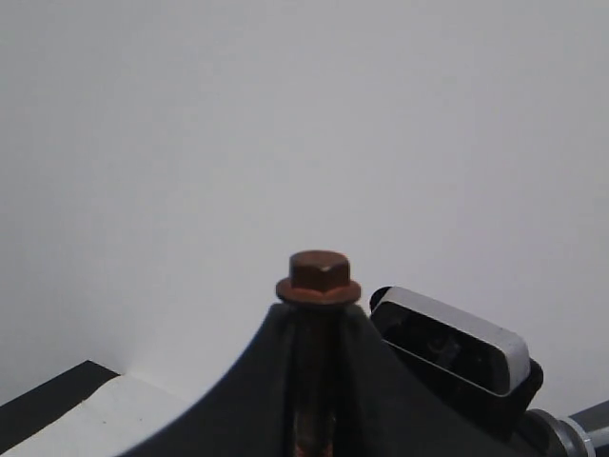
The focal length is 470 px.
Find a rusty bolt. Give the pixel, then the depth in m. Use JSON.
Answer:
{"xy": [318, 279], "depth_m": 0.105}

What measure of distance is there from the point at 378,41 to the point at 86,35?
0.41 metres

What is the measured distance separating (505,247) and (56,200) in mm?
646

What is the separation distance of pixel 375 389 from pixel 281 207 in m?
0.55

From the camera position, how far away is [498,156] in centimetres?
54.0

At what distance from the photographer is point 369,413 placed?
0.07 meters

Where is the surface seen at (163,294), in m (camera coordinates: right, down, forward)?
(-0.214, 0.130, 0.708)

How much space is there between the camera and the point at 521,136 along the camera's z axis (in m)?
0.53

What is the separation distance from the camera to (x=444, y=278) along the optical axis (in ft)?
1.90

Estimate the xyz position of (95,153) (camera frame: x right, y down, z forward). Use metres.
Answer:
(-0.308, -0.080, 0.696)

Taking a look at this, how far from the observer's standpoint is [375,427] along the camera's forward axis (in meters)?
0.07

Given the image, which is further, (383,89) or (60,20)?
(60,20)

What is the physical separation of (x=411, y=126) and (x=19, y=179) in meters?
0.60

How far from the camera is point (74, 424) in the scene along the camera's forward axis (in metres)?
0.65

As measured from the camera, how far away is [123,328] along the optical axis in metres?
0.74

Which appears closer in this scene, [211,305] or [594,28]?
[594,28]

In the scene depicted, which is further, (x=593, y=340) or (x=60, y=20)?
(x=60, y=20)

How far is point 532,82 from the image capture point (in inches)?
20.31
